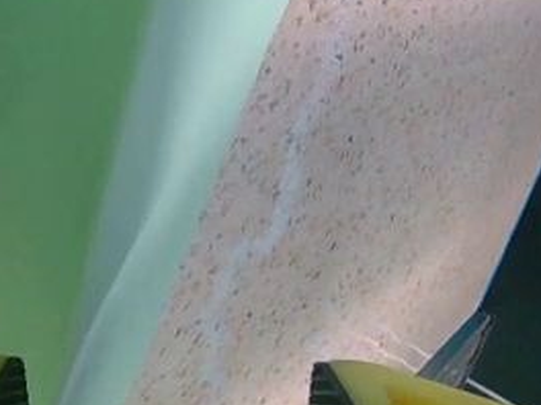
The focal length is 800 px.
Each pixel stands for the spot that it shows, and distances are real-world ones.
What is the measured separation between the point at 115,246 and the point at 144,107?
29 mm

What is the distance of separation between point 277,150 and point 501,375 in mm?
550

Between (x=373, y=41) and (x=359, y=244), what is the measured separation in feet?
0.305

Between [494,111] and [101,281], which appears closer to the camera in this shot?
[101,281]

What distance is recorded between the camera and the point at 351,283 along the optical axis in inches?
11.84

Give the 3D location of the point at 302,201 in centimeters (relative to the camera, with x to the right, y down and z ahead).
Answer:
(0.8, -0.1, 22.3)

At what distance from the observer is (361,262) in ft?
0.989

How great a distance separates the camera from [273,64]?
0.172 metres

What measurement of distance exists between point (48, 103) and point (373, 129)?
14.9cm

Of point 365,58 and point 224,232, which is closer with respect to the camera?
point 224,232

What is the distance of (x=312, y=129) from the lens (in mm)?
207

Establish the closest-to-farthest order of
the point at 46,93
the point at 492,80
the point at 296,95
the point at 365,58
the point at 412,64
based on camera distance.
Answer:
the point at 46,93
the point at 296,95
the point at 365,58
the point at 412,64
the point at 492,80

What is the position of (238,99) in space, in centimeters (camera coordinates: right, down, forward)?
(-0.7, -2.1, 16.3)

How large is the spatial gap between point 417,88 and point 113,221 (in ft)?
0.484

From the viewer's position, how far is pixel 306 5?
0.565ft

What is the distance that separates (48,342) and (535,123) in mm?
391

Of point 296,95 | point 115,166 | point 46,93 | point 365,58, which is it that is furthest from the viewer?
point 365,58

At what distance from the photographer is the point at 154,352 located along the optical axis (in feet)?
0.615

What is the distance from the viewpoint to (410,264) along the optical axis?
0.370 m

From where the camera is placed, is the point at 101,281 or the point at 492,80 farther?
the point at 492,80

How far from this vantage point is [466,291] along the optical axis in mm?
527

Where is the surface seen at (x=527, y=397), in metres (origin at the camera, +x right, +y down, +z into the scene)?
(0.200, 0.152, 0.687)

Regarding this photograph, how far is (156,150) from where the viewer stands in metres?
0.144
